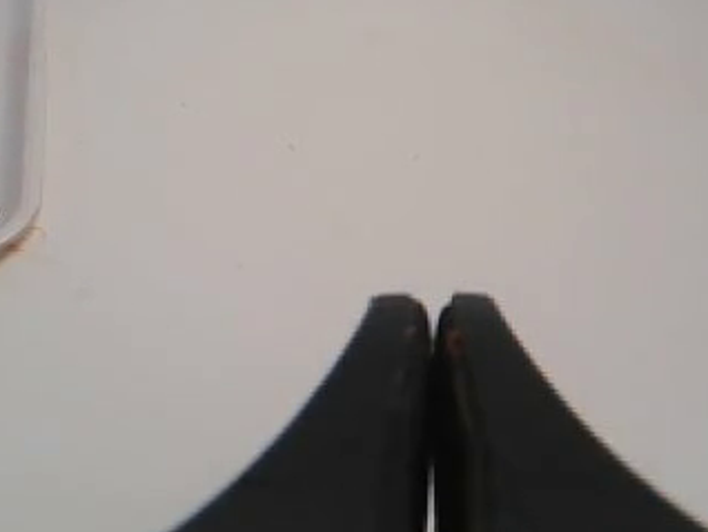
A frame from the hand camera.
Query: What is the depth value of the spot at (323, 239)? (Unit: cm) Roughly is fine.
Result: 42 cm
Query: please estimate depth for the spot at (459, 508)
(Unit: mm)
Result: 89 mm
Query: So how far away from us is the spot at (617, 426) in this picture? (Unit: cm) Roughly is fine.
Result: 35 cm
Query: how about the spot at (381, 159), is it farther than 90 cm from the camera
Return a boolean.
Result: False
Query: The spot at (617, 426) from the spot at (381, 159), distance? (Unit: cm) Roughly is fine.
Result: 16 cm
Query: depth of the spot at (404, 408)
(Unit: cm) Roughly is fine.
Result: 9 cm
